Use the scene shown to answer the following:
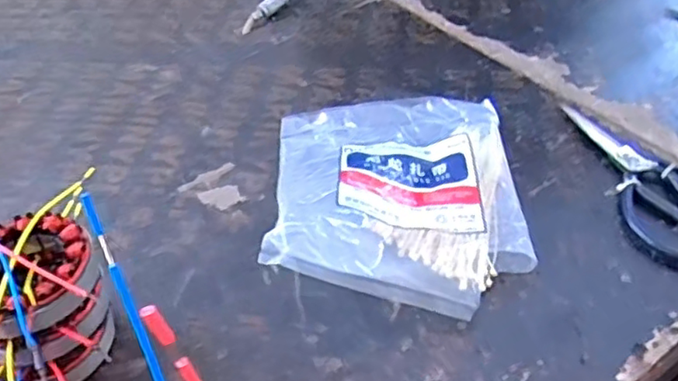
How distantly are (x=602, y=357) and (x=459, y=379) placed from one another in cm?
9.6

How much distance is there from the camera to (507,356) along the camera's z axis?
1.413 feet

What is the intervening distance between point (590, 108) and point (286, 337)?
37.0cm

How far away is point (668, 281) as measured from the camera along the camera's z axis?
1.529 feet

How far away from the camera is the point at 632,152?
0.55 m

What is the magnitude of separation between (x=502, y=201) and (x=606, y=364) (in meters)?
0.15

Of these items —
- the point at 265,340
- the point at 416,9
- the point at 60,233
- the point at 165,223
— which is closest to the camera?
the point at 60,233

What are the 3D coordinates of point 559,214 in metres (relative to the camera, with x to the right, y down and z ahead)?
(0.178, 0.019, 0.513)

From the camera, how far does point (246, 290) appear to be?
0.49 meters

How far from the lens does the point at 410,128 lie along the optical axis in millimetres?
592

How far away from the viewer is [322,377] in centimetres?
42.8

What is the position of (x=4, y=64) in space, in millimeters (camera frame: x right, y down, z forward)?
(-405, -152, 742)

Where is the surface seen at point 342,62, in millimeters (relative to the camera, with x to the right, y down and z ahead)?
(4, -144, 701)

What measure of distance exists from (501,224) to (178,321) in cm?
26.2

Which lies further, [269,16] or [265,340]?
[269,16]

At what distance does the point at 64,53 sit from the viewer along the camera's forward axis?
0.75 m

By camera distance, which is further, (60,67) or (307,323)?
(60,67)

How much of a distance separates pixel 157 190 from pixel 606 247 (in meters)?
0.38

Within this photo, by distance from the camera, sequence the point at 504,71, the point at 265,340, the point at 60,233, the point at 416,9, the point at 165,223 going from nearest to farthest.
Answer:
the point at 60,233 < the point at 265,340 < the point at 165,223 < the point at 504,71 < the point at 416,9

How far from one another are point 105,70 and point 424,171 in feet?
1.34

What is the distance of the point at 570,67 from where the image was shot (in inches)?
25.92

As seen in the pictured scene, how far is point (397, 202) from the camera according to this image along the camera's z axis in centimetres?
50.4

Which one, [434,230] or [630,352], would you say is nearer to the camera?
[630,352]
